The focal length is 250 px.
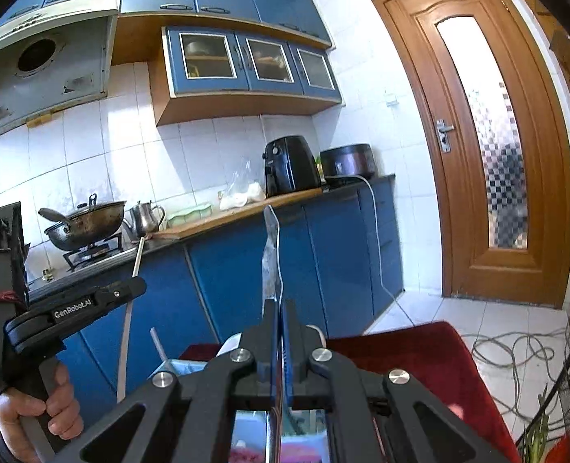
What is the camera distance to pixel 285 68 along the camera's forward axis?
3.797ft

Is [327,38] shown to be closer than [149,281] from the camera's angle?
No

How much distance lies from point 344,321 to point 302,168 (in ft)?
2.48

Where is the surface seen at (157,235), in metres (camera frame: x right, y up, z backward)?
(-0.466, -0.010, -0.828)

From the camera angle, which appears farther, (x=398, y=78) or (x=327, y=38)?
(x=327, y=38)

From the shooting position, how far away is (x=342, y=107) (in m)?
1.49

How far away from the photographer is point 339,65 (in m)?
1.38

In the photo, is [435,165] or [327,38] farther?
[327,38]

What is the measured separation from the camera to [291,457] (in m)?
0.16

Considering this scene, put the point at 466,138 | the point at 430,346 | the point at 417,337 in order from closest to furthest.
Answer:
1. the point at 430,346
2. the point at 417,337
3. the point at 466,138

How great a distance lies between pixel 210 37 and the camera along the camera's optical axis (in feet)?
2.88

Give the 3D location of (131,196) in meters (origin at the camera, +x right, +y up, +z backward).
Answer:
(-0.697, 0.166, -0.977)

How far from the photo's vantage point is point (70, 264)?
62.4 centimetres

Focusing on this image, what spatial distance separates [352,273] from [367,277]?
0.14m

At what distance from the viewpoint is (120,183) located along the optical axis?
0.94 metres

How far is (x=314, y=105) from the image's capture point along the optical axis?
1443mm

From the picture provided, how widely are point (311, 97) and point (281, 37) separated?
0.43 metres

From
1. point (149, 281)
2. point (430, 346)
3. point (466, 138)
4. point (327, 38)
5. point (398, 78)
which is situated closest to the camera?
point (430, 346)

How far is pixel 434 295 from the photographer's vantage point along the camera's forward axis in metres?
1.36

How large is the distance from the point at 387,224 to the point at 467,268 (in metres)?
0.57

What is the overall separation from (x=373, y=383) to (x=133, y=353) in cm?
71.3

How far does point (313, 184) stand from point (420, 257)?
833mm

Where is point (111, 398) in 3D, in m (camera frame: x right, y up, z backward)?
(-0.504, -0.481, -0.470)
